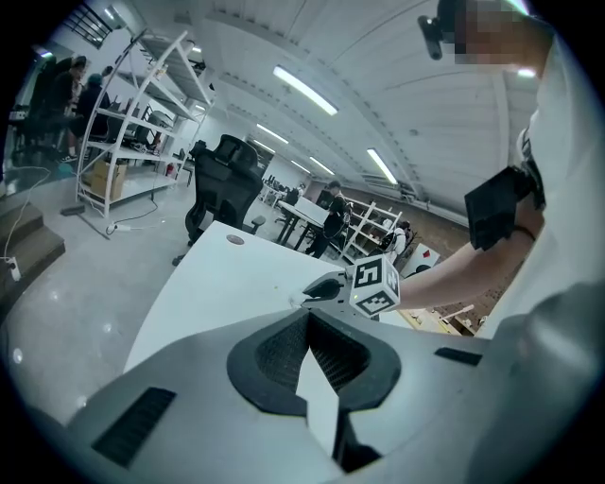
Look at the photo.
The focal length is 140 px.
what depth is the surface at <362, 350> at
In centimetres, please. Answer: The depth is 5.7 cm.
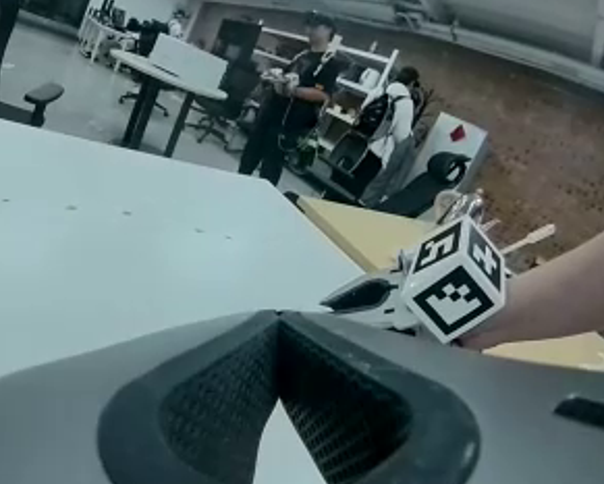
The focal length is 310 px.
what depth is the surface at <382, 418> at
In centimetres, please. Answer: The depth is 7.6 cm.
